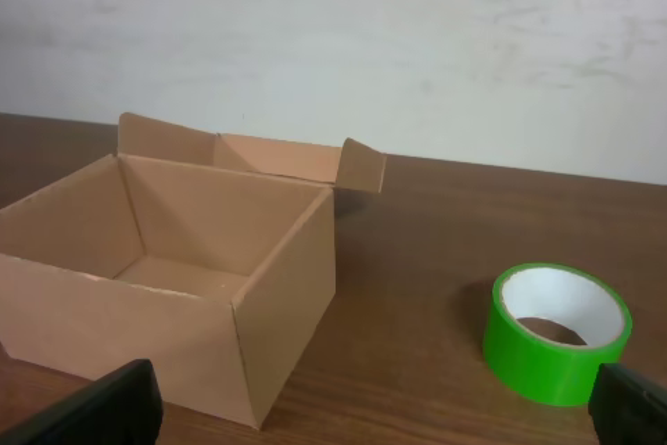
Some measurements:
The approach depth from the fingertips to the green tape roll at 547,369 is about 14cm.
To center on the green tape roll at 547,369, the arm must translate right.
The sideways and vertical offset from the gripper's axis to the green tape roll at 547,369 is 10cm right and 13cm down.
